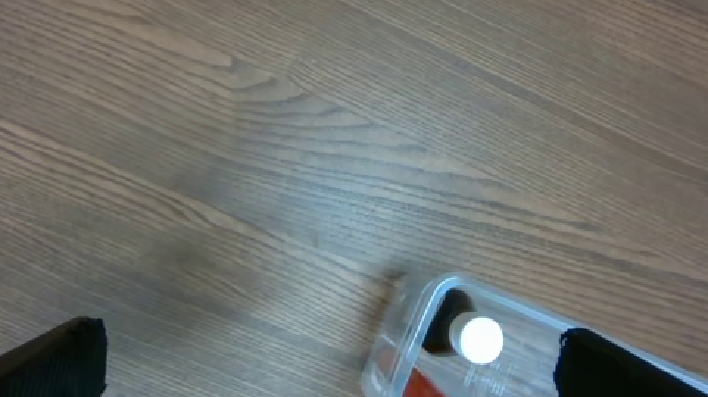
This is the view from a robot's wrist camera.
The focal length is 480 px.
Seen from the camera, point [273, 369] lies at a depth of 39.8 cm.
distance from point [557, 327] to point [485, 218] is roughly 11.9 cm
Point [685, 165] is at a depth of 49.4 cm.
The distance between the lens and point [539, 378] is 45.1 cm.
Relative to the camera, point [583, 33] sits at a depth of 47.2 cm.
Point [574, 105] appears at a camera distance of 46.8 cm.
